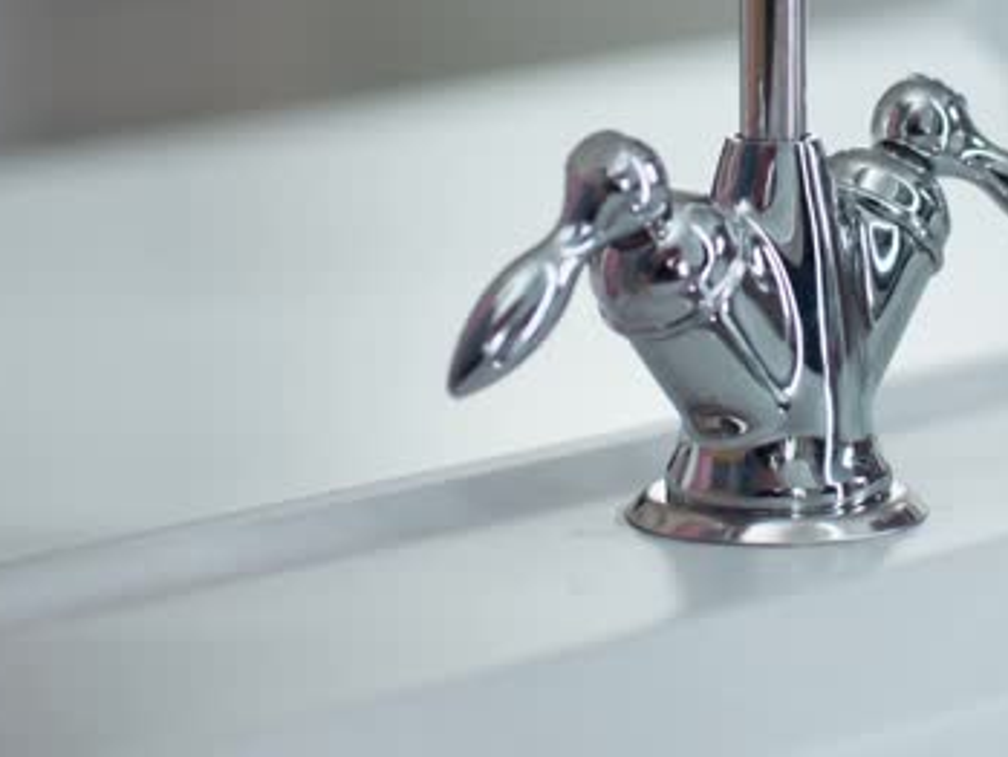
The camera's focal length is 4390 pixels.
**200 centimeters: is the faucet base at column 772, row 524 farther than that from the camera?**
no

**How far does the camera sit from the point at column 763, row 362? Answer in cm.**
80.2 centimeters

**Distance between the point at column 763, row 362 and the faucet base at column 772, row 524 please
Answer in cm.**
3.6 centimeters

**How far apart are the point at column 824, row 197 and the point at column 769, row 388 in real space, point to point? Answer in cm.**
3.6 centimeters

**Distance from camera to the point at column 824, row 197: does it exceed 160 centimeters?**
no

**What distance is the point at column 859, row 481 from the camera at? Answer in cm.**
82.9 centimeters

